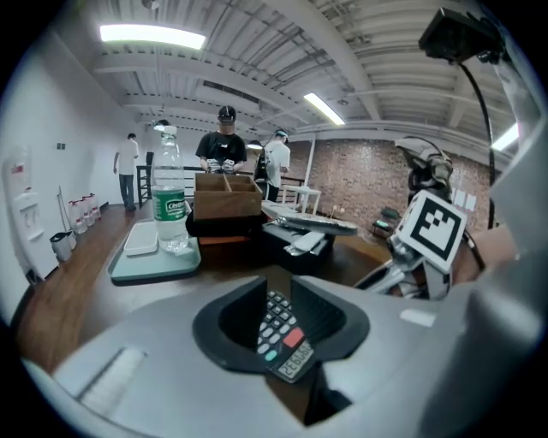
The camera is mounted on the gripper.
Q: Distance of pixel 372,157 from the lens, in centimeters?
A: 260.9 centimeters
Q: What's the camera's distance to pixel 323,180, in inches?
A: 148.0 inches
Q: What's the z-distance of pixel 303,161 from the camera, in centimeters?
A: 415.8 centimeters
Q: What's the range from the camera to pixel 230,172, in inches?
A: 39.5 inches
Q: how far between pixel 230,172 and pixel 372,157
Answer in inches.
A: 134.0 inches
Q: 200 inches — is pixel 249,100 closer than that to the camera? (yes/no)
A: yes
